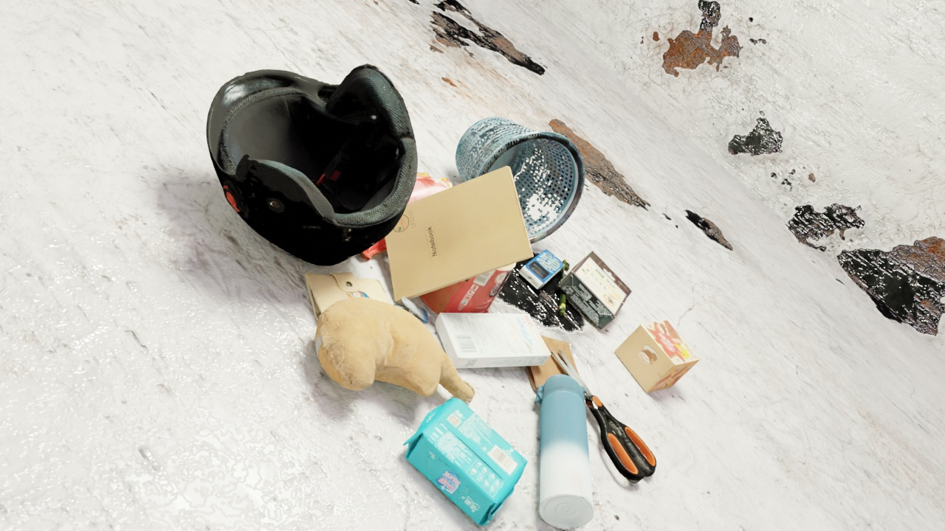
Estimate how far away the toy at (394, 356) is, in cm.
83.5
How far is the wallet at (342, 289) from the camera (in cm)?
89.9
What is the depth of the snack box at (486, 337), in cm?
97.6
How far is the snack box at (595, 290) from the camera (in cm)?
125.5
